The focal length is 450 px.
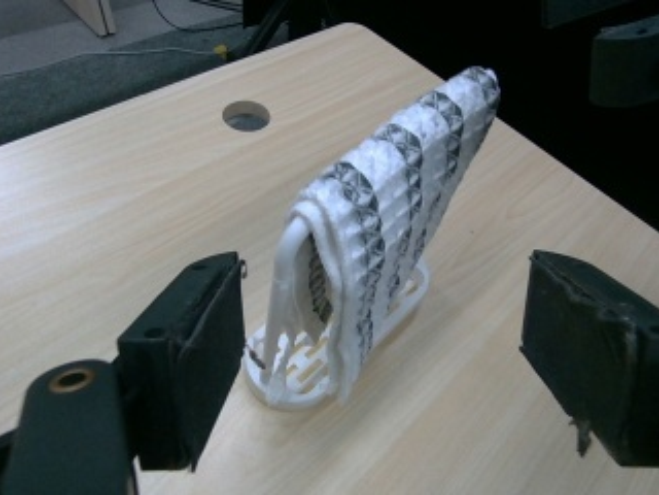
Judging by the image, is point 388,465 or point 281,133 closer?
point 388,465

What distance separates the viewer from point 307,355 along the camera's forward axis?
1.047 feet

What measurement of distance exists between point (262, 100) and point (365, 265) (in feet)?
1.191

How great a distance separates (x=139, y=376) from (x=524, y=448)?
32.2cm

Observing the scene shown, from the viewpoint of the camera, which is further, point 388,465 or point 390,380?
point 390,380

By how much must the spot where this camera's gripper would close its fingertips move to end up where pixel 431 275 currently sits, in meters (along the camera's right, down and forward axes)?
(0.074, 0.017, 0.274)

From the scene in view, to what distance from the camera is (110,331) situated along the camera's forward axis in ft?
1.056

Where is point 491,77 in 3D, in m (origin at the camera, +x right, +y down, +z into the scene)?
(0.082, -0.086, 0.222)

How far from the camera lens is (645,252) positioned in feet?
1.436

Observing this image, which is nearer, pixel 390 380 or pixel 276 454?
pixel 276 454

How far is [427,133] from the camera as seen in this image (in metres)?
0.193

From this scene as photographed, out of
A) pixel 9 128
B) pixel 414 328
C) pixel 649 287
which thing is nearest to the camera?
pixel 414 328

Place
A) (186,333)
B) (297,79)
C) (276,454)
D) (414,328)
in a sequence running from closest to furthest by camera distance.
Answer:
(186,333) < (276,454) < (414,328) < (297,79)

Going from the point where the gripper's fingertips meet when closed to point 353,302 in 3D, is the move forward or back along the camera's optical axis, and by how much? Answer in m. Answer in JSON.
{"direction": "forward", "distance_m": 0.069}

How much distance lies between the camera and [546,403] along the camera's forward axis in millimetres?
334

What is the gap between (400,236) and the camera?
196 millimetres

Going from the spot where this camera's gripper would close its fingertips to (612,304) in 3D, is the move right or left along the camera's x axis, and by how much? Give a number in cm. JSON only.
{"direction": "right", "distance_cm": 3.2}

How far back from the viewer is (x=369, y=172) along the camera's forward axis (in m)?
0.172

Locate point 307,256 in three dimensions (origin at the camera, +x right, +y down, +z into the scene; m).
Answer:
(-0.008, 0.004, 0.178)

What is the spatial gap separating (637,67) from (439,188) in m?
0.102

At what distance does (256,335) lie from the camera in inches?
12.50

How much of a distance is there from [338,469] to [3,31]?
175.2cm

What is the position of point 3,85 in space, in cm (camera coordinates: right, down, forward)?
(-92.9, -46.2, 131.1)

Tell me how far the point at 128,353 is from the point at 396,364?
11.40 inches

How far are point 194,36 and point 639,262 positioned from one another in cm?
158.0

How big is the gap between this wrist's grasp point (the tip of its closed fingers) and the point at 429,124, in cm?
10.6

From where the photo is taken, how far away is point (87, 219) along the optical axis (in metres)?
0.373
